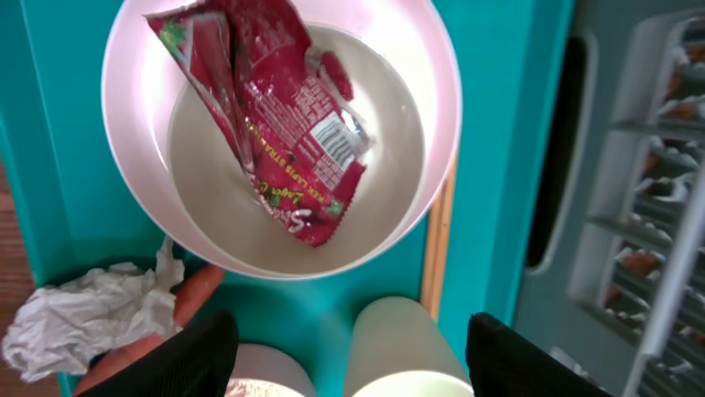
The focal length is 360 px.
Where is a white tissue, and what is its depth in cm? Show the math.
Position in the image: (79, 319)
Edge pixels: (81, 278), (108, 349)
Span in pixels = √((108 − 81)² + (349 − 278)²) = 76 px
Physical span ≈ 4.3 cm
Depth = focal length × physical span ÷ span in pixels = 360 × 4.3 ÷ 76 = 20.4 cm
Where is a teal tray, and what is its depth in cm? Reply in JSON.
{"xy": [86, 225], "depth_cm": 20.7}
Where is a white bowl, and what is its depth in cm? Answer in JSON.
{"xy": [398, 27], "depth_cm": 18.7}
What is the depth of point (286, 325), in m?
0.247
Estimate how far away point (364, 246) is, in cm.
18.7
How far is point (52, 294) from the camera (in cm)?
19.1
